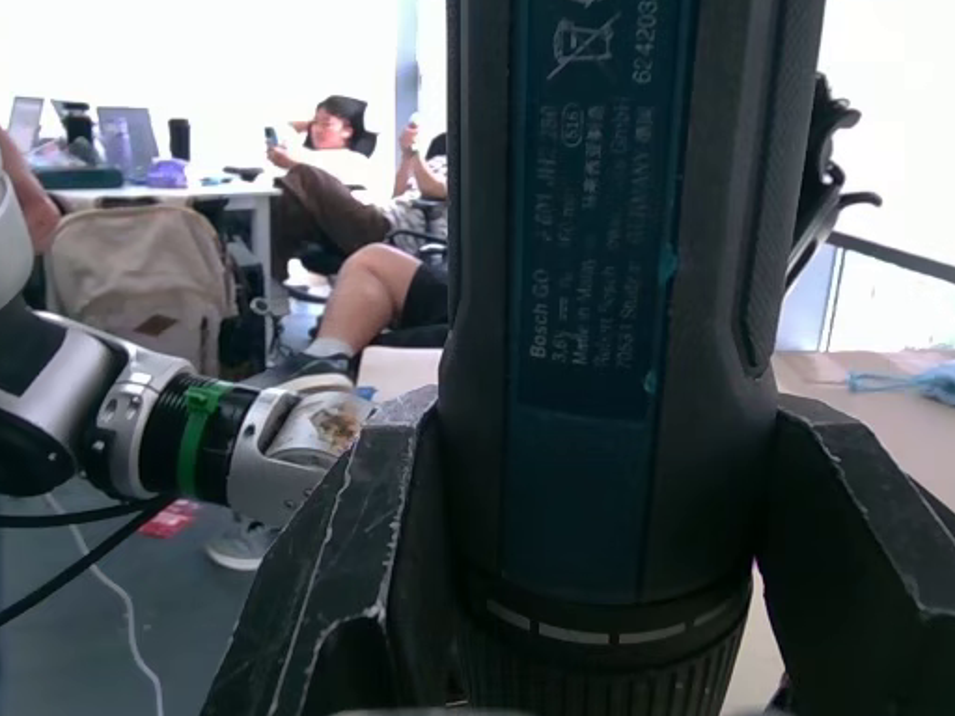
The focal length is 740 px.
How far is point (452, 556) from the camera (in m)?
0.084
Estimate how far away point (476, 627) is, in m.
0.085
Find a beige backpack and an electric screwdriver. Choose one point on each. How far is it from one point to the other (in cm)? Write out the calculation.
Beige backpack: at (138, 273), depth ≈ 112.4 cm
Electric screwdriver: at (631, 110), depth ≈ 6.2 cm
Difference in the image plane ≈ 64.8 cm
Depth difference = 112.4 − 6.2 = 106.2 cm
Distance = √(difference in the image plane² + depth difference²) = √(64.8² + 106.2²) = 124.4 cm
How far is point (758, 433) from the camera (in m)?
0.078
